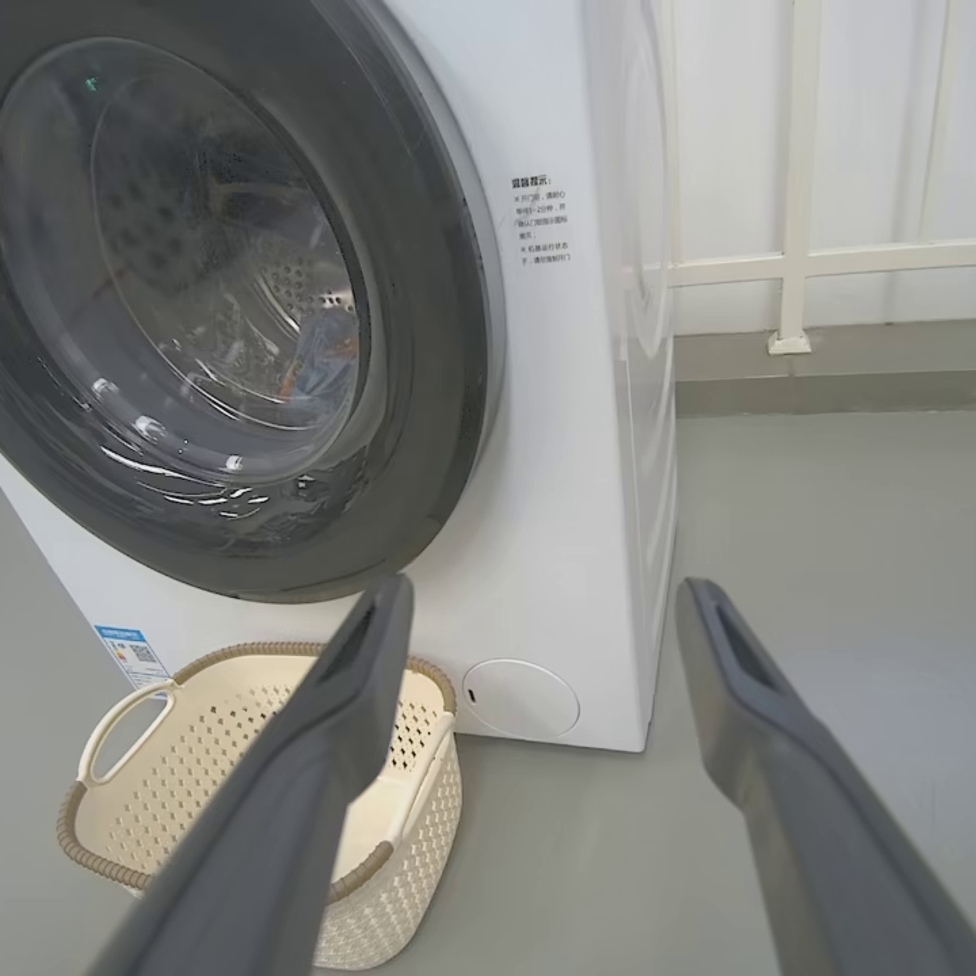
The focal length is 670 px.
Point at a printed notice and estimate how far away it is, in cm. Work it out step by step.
Location: (540, 198)
Opposite edges: (538, 175), (544, 265)
Apparent span = sqrt((544 - 538)^2 + (265 - 175)^2) = 90 px
True span: about 4.6 cm
Distance = focal length * true span / apparent span = 670 * 4.6 / 90 = 34.2 cm
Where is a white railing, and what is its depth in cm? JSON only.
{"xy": [912, 252], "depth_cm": 108.9}
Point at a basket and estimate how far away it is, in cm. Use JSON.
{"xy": [129, 808], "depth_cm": 53.3}
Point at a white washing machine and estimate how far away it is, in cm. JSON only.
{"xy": [304, 153], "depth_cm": 34.7}
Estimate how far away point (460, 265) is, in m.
0.339
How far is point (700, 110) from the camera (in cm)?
105.7
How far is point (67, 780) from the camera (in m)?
0.677
